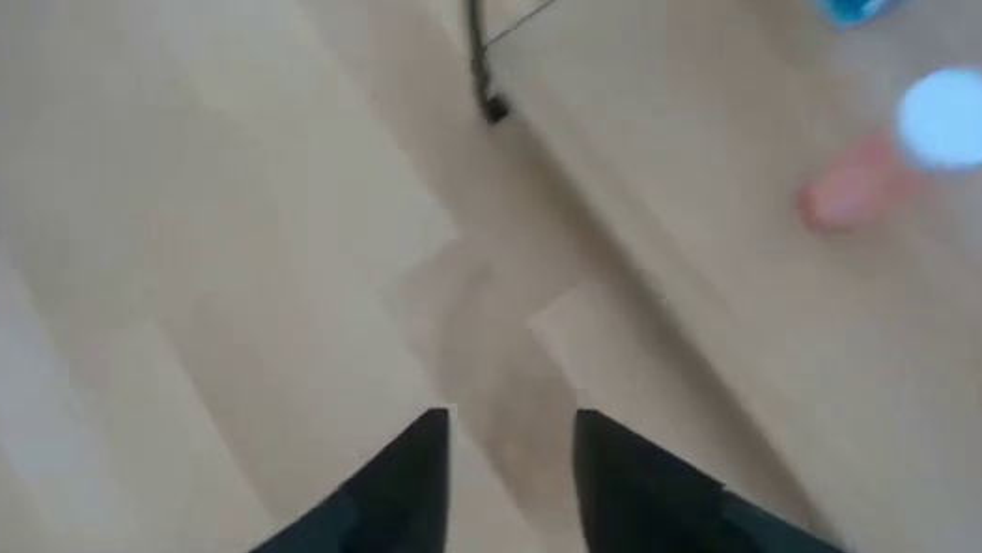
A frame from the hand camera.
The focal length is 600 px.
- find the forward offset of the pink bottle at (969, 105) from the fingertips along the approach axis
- 6.9 cm
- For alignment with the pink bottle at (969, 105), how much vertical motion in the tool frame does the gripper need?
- Up by 5.7 cm
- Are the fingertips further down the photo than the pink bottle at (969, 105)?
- Yes
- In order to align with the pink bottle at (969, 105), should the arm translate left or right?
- Right
